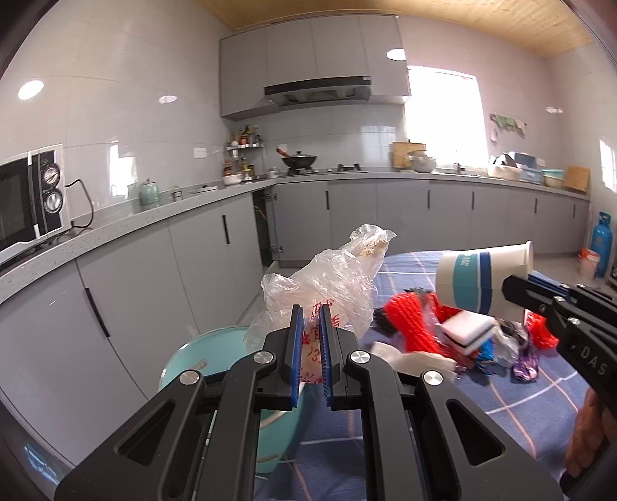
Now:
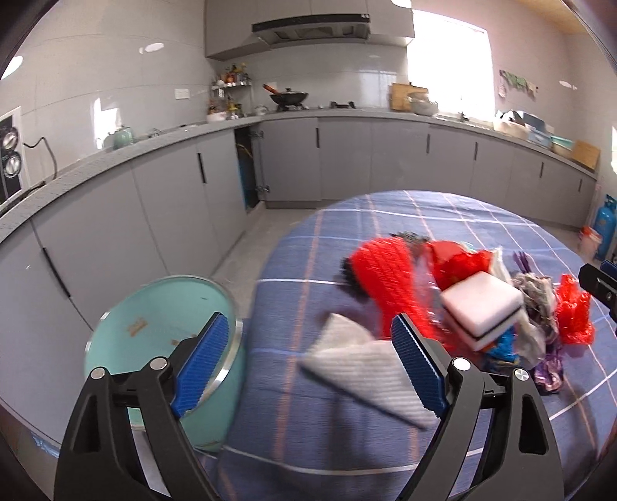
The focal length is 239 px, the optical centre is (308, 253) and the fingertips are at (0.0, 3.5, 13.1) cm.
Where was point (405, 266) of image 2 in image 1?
[418, 309]
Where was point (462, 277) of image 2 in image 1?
[454, 313]
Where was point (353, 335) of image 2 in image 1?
[389, 352]
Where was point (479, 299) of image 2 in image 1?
[464, 325]
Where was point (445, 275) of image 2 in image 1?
[443, 313]
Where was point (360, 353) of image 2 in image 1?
[396, 360]
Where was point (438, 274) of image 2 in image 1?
[438, 313]
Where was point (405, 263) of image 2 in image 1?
[418, 307]
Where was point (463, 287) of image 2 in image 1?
[454, 319]
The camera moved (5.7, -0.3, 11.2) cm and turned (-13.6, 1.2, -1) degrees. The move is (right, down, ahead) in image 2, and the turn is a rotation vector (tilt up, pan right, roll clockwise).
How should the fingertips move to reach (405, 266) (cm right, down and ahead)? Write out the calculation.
Match in image 1: (418, 309)
Lens distortion: too large to triangulate
Depth ≈ 16.4 cm
Right of the camera ≈ 7.0 cm
Down from the camera ≈ 0.9 cm
From the fingertips = (right, down, depth) − fingertips = (7.0, 0.9, 16.4) − (0.0, 3.5, 13.1) = (7.0, -2.6, 3.3) cm
Is that point where the fingertips would close? no
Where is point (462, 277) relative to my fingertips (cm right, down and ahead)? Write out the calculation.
Match in image 1: (454, 313)
Lens distortion: too large to triangulate
Depth ≈ 18.5 cm
Right of the camera ≈ 14.1 cm
Down from the camera ≈ 2.2 cm
From the fingertips = (right, down, depth) − fingertips = (14.1, 2.2, 18.5) − (0.0, 3.5, 13.1) = (14.1, -1.3, 5.4) cm
Is that point where the fingertips would close? no
